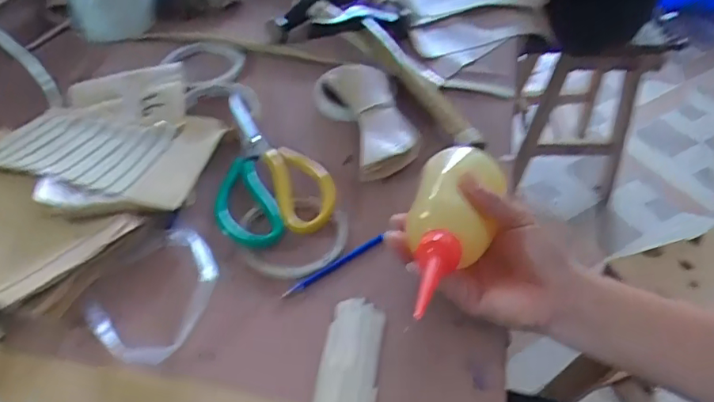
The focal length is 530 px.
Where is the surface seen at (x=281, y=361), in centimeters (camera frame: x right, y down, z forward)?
(-5.4, 11.5, 38.5)

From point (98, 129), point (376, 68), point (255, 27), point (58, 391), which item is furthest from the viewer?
point (255, 27)

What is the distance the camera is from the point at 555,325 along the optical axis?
37.7 centimetres

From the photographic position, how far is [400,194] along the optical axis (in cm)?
51.0

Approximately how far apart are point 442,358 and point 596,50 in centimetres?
80.9

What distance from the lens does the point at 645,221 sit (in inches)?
52.66

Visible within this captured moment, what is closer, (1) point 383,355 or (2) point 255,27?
(1) point 383,355

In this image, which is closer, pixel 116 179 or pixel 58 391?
pixel 58 391

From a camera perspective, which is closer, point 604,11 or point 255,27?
point 255,27

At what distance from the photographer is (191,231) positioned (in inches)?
17.54

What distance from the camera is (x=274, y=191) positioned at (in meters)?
0.490

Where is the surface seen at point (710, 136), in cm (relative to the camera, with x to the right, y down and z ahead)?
(99.7, -18.2, 150.9)

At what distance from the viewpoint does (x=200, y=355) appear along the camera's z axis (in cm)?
38.2

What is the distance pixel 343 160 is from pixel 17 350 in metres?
0.315

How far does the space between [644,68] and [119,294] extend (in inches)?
42.84

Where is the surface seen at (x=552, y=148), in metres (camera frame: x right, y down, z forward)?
(0.470, -0.126, 1.285)

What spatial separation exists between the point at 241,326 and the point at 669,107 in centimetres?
157.7

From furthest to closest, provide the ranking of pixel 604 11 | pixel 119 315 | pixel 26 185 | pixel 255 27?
pixel 604 11 > pixel 255 27 > pixel 26 185 > pixel 119 315

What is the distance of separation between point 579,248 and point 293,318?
1.059 m

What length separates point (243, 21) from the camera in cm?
69.8

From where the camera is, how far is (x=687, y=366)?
37.4cm

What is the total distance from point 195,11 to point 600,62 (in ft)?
2.467

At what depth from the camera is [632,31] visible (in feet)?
3.334
